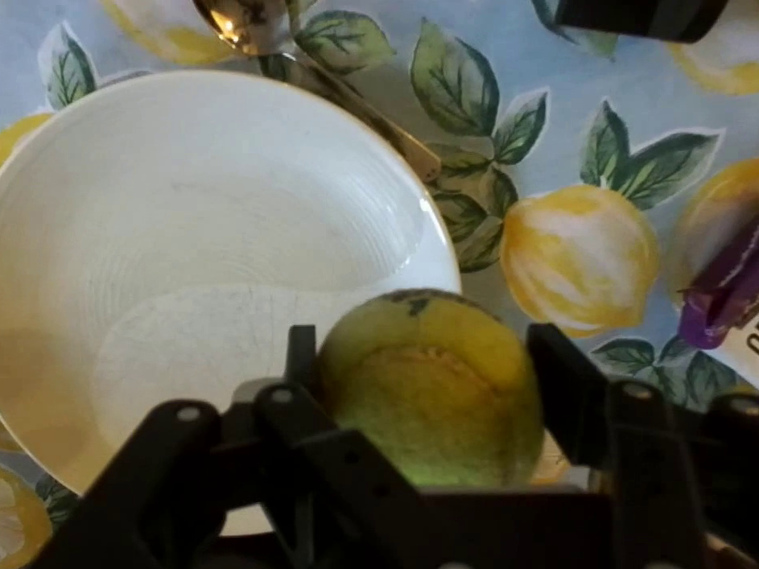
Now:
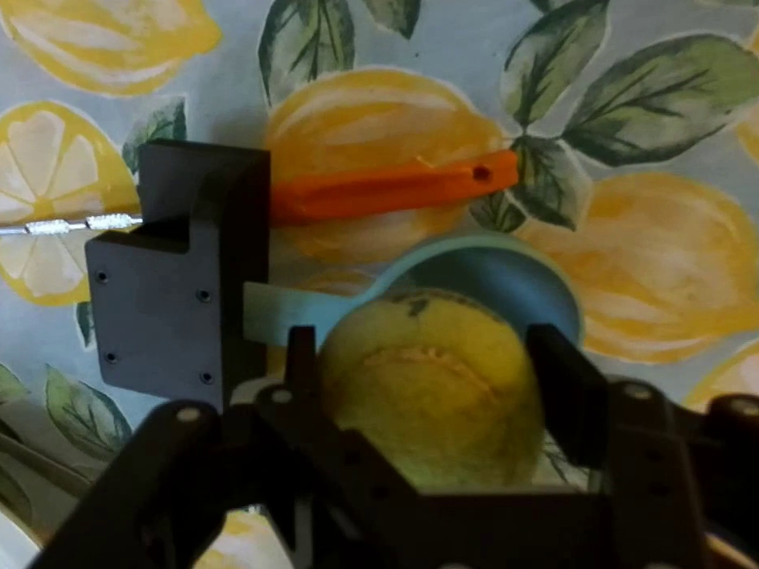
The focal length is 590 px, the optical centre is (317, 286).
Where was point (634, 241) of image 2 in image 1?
out of view
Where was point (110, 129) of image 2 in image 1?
out of view
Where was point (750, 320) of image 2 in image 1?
out of view
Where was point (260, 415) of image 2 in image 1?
on the gripper
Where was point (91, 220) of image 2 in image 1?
out of view
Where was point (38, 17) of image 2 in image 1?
out of view
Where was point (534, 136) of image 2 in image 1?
out of view
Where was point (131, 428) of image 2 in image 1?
[500, 93]
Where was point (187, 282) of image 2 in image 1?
out of view
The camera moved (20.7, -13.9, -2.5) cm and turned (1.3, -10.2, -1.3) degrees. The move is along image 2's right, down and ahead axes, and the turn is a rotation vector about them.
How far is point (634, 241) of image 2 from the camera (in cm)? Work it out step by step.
Same point in image 1: out of view, so can't triangulate
Depth: about 20.3 cm
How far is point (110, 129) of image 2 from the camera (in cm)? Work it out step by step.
Same point in image 1: out of view, so can't triangulate
Depth: about 22.1 cm
